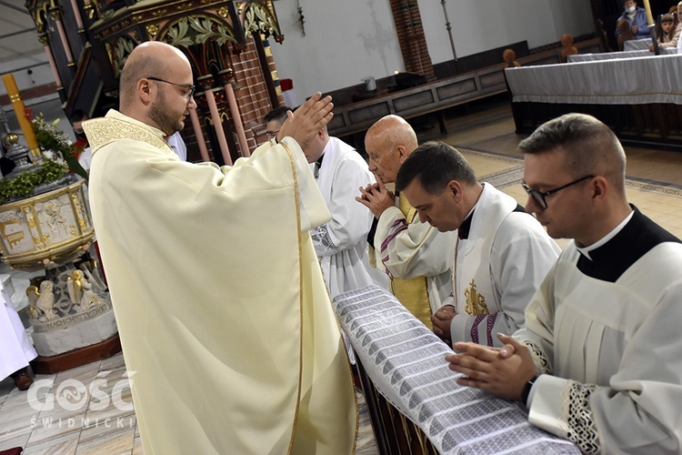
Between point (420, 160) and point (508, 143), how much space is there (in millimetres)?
8928

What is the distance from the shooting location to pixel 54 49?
8273 millimetres

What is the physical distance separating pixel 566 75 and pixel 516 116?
6.90 ft

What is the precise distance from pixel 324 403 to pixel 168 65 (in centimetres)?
141

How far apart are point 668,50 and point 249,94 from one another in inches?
208

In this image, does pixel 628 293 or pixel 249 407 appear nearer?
pixel 628 293

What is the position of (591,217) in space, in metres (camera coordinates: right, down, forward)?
(0.57, -0.02, 1.60)

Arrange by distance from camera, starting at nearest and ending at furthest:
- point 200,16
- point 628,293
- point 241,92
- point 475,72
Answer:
point 628,293, point 200,16, point 241,92, point 475,72

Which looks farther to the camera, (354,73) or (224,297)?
(354,73)

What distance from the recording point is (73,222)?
5.91m

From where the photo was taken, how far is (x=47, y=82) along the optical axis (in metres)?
15.9

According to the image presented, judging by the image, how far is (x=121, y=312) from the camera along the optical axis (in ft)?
8.32

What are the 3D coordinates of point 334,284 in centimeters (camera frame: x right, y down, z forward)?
(-4, 33, 414)

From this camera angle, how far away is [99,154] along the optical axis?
264 cm

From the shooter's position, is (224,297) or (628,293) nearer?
(628,293)

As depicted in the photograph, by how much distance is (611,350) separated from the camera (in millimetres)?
1568

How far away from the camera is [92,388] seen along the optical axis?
5.22 metres

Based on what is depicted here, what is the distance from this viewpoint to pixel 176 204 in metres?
2.45

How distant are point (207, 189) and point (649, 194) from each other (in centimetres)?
508

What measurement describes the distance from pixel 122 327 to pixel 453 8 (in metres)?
16.9

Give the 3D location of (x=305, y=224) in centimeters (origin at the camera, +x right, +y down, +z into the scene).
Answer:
(-13, -1, 253)

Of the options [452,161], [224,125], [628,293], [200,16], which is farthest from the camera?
[224,125]

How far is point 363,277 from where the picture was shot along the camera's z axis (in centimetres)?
413
